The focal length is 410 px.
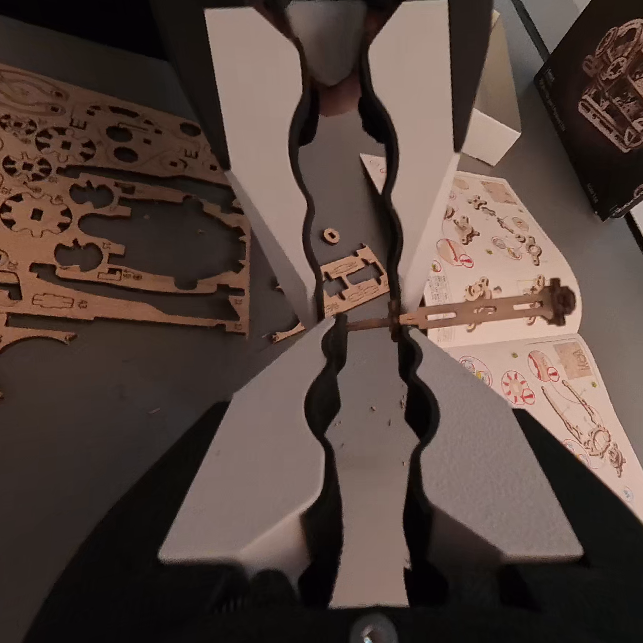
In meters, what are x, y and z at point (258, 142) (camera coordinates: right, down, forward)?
(-0.017, -0.054, 0.134)

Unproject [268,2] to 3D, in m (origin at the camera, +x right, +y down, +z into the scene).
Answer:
(-0.013, -0.091, 0.130)

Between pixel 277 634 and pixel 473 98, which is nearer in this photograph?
pixel 277 634

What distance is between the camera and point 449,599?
0.05m

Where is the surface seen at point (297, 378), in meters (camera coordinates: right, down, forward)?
(-0.005, 0.015, 0.104)

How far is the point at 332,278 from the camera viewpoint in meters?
0.23

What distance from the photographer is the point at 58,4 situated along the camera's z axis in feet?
0.80

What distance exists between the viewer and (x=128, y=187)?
0.705 feet

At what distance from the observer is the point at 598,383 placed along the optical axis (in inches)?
10.22

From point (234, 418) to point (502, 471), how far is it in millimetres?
58

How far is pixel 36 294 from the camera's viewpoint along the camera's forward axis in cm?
17.7

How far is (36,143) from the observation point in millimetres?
212

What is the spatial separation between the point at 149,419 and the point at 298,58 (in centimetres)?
13.7

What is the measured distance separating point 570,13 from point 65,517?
0.85m

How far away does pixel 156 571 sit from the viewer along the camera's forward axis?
63 mm

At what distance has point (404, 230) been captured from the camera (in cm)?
13.7

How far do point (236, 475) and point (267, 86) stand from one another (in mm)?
111

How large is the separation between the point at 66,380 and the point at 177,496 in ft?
0.38

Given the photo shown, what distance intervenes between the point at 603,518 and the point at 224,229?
20.5 cm
